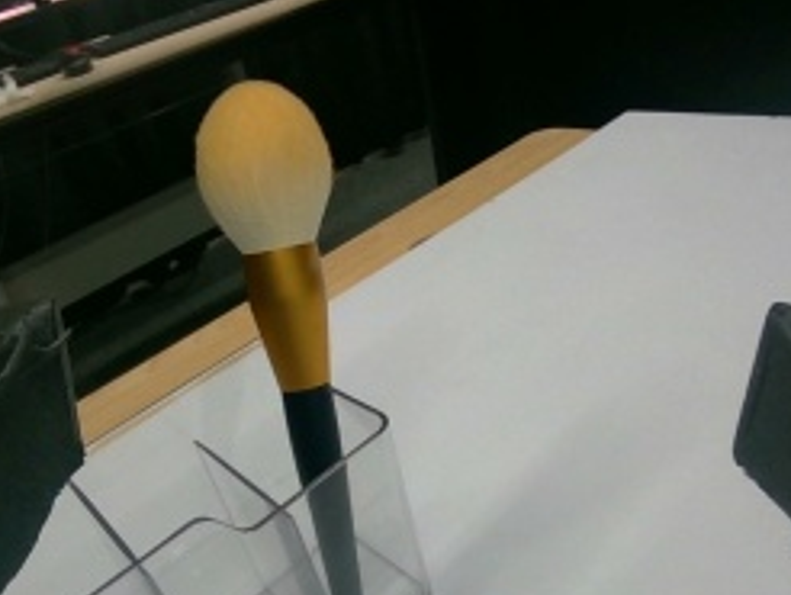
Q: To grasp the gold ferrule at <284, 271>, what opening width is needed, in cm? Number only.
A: 2.1
